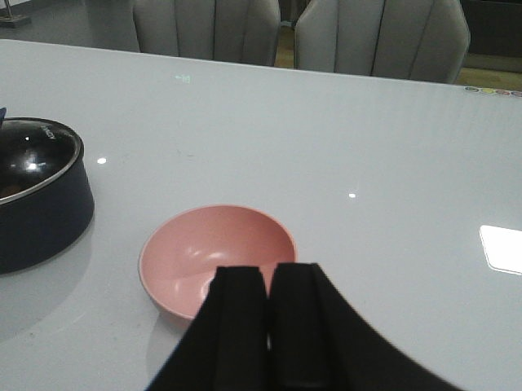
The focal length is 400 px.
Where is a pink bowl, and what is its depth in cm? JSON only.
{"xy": [205, 245], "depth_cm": 39.5}
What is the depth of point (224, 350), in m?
0.08
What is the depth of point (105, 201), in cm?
49.0
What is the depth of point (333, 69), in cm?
125.5
